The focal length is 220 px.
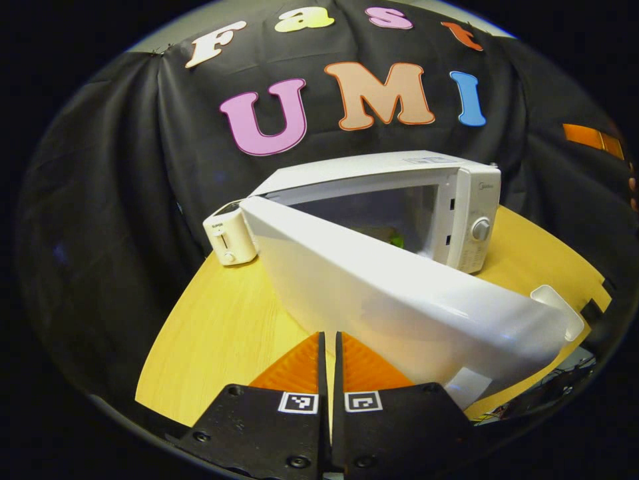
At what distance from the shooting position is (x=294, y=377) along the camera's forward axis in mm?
83

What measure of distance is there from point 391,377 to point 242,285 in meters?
0.449

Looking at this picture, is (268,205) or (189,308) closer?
(268,205)

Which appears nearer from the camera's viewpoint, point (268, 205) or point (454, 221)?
point (268, 205)

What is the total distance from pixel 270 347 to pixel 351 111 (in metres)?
0.709

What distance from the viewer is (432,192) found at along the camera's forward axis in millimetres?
288

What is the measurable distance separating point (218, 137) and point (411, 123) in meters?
0.644

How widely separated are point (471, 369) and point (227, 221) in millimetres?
545

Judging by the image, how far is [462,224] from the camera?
0.273 meters

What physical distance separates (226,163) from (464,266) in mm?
757

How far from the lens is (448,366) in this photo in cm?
8.1

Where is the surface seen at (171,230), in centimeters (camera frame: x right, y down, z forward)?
(-56.0, -4.6, 66.1)

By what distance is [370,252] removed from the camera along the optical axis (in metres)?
0.129

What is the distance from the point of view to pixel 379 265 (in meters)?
0.116

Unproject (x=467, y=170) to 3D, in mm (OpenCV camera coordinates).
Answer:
(204, -113, 229)

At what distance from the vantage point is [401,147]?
599mm

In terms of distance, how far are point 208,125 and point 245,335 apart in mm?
723

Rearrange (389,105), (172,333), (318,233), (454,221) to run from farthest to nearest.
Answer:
(389,105)
(172,333)
(454,221)
(318,233)

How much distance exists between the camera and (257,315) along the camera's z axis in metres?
0.371

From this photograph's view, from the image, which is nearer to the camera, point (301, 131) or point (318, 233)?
point (318, 233)

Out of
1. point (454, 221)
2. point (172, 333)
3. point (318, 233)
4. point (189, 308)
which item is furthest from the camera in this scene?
point (189, 308)

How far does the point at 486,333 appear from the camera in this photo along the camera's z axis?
0.203ft

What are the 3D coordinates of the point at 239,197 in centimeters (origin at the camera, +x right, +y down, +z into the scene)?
(-28.6, -17.4, 70.6)
